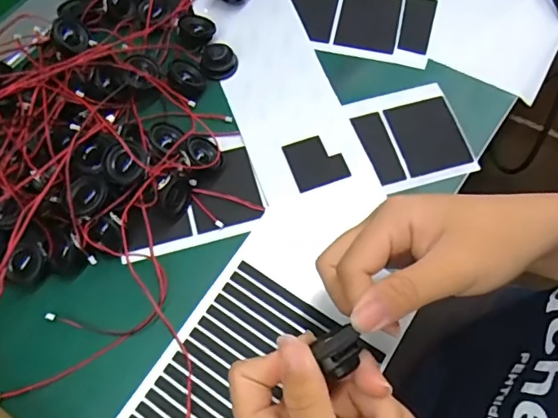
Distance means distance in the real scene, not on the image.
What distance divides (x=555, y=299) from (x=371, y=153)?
0.153m

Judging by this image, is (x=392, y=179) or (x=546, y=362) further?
(x=392, y=179)

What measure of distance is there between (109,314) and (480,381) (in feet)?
0.802

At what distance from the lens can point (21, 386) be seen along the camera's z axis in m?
0.300

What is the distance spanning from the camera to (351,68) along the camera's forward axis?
0.404 m

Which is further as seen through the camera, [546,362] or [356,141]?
[356,141]

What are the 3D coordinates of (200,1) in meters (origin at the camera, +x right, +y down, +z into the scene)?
(-0.066, -0.174, 0.412)

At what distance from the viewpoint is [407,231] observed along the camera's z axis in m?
0.234

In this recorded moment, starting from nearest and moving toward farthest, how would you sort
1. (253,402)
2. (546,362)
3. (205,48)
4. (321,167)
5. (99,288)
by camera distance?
(253,402) → (546,362) → (99,288) → (321,167) → (205,48)

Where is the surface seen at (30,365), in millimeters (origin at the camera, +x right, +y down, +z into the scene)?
(-155, 98, 306)

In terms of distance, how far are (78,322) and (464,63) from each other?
423mm

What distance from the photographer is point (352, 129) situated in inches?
14.82

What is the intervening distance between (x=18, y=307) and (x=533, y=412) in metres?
0.311

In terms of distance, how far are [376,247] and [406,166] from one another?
14.8 centimetres

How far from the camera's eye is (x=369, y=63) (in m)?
0.405

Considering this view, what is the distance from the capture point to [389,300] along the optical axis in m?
0.221

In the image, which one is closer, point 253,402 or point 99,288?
point 253,402

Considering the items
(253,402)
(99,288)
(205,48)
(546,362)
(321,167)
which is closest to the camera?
(253,402)

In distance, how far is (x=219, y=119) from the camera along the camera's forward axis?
0.380 metres

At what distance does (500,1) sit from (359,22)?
0.417 ft

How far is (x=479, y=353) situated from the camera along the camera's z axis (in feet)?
1.094

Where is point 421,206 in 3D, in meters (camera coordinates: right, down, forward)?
(0.068, -0.001, 0.237)

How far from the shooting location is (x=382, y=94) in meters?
0.391
